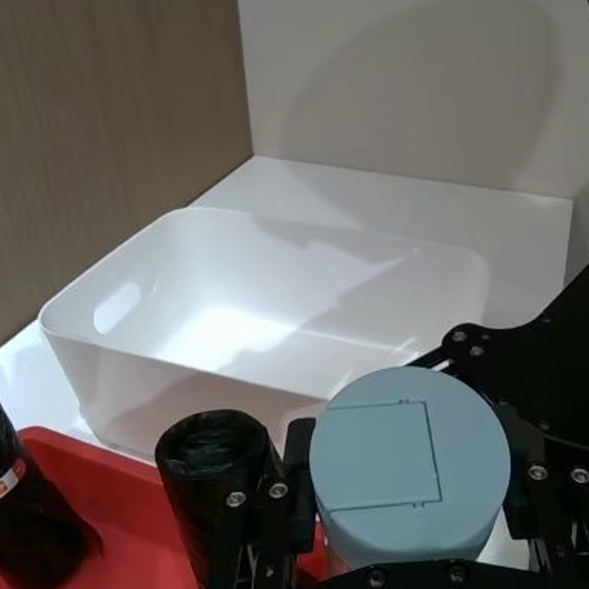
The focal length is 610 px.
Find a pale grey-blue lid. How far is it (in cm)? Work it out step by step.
Position in the image: (409, 460)
Edges: (312, 472), (508, 456)
Size in the image = sqrt((508 - 312)^2 + (472 - 456)^2) = 197 px
Physical size ≈ 5.0 cm
Distance = focal length * physical size / size in the image = 610 * 5.0 / 197 = 15.5 cm
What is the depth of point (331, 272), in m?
0.552
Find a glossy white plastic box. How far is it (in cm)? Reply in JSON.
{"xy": [220, 308], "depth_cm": 59.3}
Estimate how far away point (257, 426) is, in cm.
27.0
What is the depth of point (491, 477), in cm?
15.2
